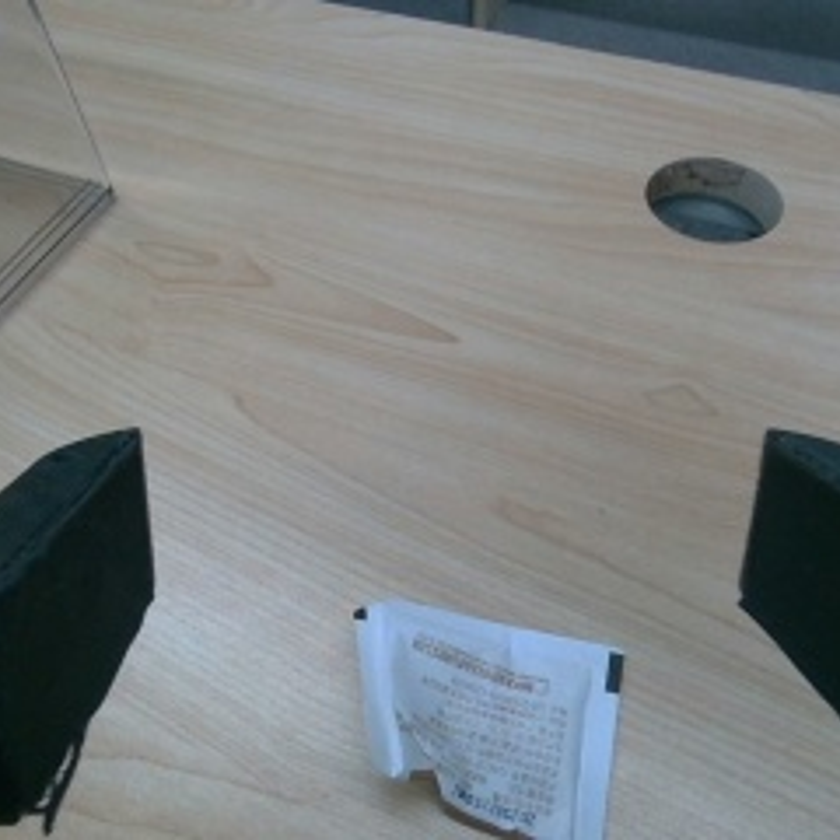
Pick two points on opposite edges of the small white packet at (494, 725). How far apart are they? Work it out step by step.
Real span ≈ 6.0 cm
Endpoints: (365, 697), (611, 751)
Apparent span = √((611 − 365)² + (751 − 697)²) = 252 px
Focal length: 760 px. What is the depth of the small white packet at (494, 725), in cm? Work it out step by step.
Depth = focal length × real span ÷ apparent span = 760 × 6.0 ÷ 252 = 18.1 cm
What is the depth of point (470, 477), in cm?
22.4
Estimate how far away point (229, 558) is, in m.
0.214
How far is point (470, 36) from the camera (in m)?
0.360
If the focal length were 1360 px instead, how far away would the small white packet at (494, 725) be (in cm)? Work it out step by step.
Depth = focal length × real span ÷ apparent span = 1360 × 6.0 ÷ 252 = 32.4 cm
